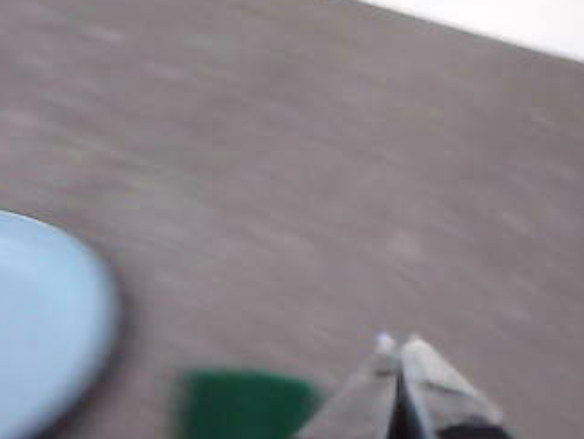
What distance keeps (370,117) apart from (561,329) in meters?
0.252

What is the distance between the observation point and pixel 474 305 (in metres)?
0.512

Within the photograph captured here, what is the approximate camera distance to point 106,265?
0.529 meters

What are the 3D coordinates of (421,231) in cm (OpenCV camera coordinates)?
(9.0, 0.8, 56.5)

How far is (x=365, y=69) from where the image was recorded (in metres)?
0.726

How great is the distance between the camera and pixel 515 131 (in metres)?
0.664

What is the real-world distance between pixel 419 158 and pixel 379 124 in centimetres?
5.2

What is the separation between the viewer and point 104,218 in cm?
56.3

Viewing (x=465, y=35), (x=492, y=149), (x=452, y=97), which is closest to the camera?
(x=492, y=149)

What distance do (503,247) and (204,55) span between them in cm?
32.5

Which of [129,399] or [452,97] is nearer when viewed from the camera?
[129,399]

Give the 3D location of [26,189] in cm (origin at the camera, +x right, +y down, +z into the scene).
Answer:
(-17.7, -2.0, 58.1)

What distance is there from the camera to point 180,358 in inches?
18.78

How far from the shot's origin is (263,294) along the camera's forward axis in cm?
51.4

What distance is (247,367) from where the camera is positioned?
0.472 meters

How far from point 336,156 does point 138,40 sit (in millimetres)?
230

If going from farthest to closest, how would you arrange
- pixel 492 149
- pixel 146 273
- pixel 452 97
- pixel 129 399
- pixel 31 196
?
pixel 452 97 > pixel 492 149 > pixel 31 196 > pixel 146 273 > pixel 129 399

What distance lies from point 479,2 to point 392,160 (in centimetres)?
25.7

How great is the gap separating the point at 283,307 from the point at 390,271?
0.077 m

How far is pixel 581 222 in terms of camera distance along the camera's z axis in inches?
22.77

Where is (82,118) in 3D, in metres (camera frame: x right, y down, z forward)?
(-0.157, -0.077, 0.647)

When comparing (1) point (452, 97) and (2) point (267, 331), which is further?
(1) point (452, 97)

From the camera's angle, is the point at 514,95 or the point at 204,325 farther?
the point at 514,95
